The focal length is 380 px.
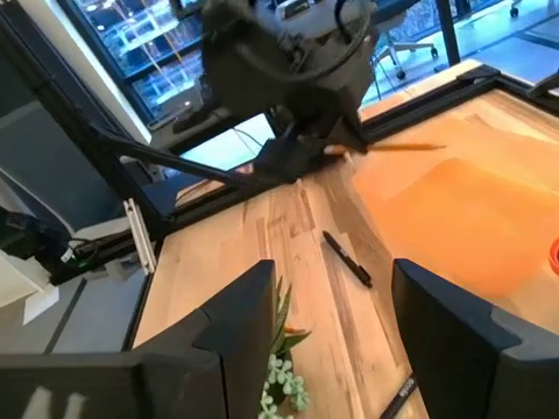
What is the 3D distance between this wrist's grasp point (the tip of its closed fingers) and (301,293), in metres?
0.407

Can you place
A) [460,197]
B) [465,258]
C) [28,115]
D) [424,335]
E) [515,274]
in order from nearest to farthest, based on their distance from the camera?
[424,335], [515,274], [465,258], [460,197], [28,115]

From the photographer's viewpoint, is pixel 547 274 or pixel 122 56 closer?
pixel 547 274

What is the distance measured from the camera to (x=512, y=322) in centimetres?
6.6

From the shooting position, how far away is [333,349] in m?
0.415

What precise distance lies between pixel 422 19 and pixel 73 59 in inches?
114.99

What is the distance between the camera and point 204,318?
7.0 cm

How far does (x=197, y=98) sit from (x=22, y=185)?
0.750 m

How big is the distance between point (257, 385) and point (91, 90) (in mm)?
3815

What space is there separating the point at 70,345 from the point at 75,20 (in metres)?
2.588

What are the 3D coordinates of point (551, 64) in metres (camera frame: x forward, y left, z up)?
(2.248, -1.707, 0.911)

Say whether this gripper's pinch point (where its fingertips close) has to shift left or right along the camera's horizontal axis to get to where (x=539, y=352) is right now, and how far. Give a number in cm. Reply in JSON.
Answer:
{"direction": "right", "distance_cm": 2.3}

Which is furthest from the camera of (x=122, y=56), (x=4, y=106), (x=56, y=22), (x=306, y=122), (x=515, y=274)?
(x=122, y=56)

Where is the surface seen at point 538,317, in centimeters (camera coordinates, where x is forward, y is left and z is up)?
(33.8, -24.4, -10.2)

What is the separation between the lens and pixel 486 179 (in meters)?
0.501

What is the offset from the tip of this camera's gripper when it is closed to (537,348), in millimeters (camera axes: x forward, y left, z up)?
(-51, -23, -3)

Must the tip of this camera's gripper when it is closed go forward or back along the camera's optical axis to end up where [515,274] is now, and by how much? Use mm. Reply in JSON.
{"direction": "forward", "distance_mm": 271}

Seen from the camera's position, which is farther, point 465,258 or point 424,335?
point 465,258

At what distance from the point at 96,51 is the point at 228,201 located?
3.227 meters

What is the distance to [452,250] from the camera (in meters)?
0.439

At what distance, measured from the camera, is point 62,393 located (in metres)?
0.037

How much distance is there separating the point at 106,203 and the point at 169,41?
219.8cm

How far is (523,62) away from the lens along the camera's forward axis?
94.68 inches

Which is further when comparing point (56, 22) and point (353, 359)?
point (56, 22)

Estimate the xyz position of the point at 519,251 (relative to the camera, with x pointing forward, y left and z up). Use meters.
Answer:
(0.396, -0.264, -0.047)

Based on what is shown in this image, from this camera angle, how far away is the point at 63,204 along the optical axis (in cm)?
155.9

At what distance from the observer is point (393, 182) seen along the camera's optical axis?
1.925 ft
